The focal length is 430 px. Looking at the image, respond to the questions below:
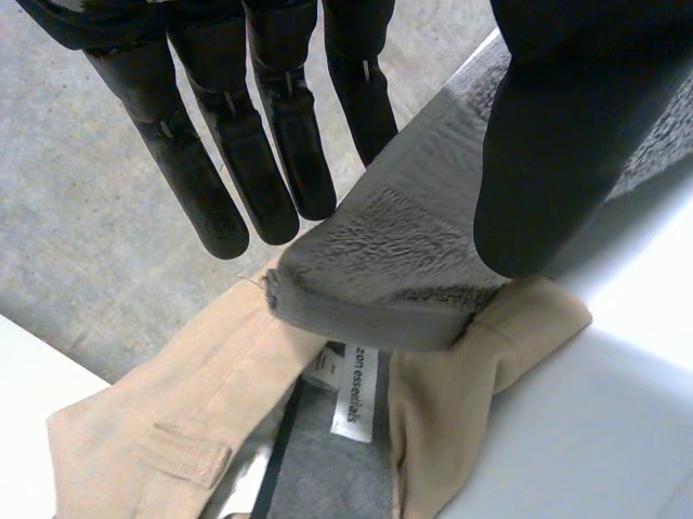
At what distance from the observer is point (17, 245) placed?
20.50 inches

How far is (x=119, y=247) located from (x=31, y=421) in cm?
22.1

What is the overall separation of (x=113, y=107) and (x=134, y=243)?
0.17 metres

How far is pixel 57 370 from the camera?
52.0cm

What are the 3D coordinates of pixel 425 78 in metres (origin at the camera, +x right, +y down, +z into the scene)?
(0.117, -0.279, 0.638)

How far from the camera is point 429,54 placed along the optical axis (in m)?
0.63

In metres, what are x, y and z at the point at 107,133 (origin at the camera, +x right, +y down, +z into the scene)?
(-0.301, -0.163, 0.530)

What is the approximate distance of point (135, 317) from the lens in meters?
0.57

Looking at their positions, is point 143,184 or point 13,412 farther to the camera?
point 143,184

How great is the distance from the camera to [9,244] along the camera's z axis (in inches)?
20.39

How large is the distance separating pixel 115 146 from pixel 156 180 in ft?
0.20

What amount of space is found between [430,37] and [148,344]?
0.60m

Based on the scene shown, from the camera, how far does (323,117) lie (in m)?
0.60

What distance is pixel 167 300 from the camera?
58.1 cm

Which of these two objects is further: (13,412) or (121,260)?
(121,260)

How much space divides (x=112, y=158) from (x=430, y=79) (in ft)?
1.51

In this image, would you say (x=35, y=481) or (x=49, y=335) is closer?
(x=35, y=481)

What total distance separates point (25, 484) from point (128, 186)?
34.2 centimetres

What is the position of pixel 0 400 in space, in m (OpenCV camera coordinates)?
(-0.354, 0.141, 0.431)

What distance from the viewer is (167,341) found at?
1.929 feet

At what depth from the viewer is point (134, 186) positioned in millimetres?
548
